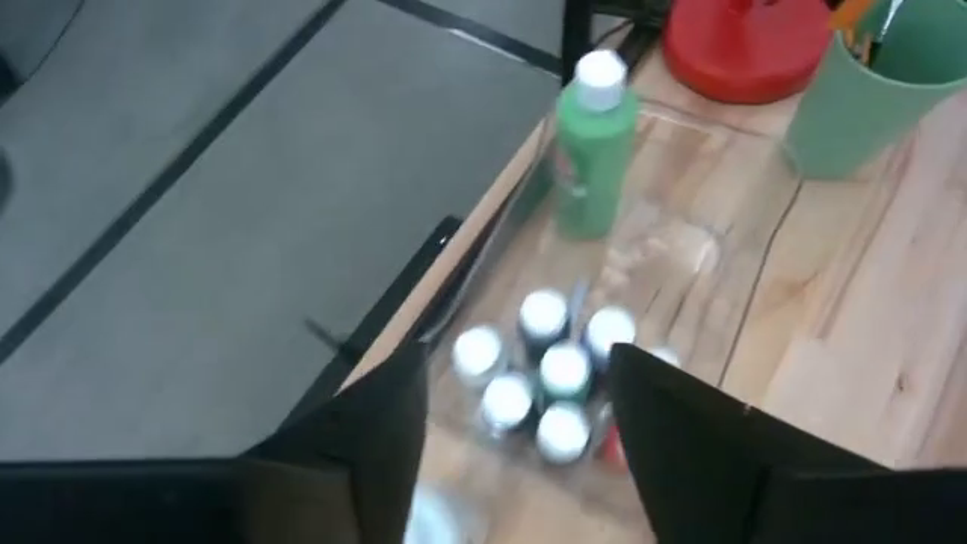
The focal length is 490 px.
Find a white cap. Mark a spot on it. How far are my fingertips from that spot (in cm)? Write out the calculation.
Where the fingertips would meet: at (532, 363), depth ≈ 11.0 cm
White cap: at (602, 70), depth ≈ 27.6 cm
Forward = object depth - fingertip depth = 27.6 - 11.0 = 16.6 cm
Right of the fingertips ≈ 5.5 cm
Down from the fingertips ≈ -13.6 cm
Straight-line distance = √(forward² + right² + down²) = √(16.6² + 5.5² + (-13.6)²) = 22.2 cm
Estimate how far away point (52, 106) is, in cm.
178.2
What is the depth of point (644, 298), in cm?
38.9
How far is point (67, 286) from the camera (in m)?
1.465
